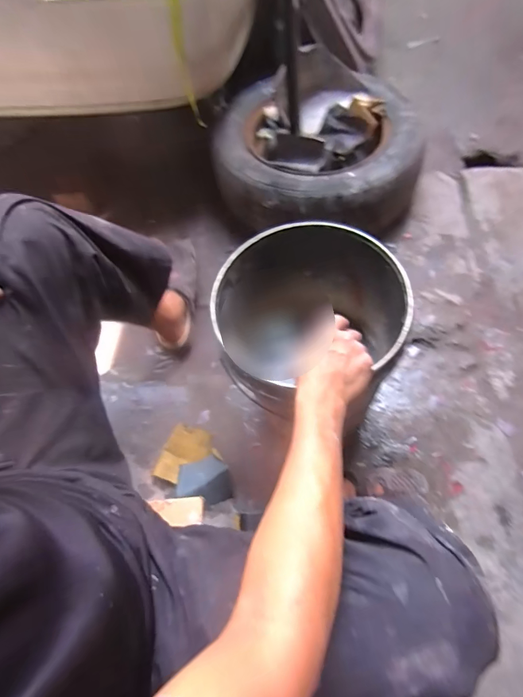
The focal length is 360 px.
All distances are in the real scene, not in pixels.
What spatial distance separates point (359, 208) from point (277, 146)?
0.27m

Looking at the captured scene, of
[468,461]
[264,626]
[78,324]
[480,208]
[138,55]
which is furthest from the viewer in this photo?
[480,208]

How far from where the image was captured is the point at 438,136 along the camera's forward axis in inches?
48.32

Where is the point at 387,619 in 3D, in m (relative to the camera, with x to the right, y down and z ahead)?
(0.101, 0.215, 0.262)

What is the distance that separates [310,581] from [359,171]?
906 millimetres

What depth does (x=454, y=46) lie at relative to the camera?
1.42 metres

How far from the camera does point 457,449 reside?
2.392 ft

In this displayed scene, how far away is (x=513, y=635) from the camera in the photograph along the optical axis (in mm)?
572

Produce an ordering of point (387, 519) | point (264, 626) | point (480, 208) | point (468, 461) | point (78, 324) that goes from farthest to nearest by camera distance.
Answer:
point (480, 208) > point (468, 461) > point (78, 324) > point (387, 519) > point (264, 626)

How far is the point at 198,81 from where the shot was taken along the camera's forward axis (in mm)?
883

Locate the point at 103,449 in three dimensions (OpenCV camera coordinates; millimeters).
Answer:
(-219, 148, 532)

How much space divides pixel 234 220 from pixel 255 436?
24.95 inches

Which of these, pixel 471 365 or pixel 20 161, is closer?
pixel 471 365

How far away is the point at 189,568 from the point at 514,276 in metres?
0.99

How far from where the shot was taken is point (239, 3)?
83.0cm

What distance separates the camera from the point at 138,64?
815 millimetres

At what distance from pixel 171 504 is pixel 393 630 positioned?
16.27 inches

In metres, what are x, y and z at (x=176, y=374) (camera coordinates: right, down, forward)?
(-0.204, 0.074, 0.935)

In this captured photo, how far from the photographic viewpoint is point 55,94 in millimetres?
864

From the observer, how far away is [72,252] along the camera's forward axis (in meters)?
0.51

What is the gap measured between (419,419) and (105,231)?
0.70 meters

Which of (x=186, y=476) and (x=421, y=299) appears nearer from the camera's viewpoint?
(x=186, y=476)

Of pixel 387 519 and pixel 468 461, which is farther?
pixel 468 461
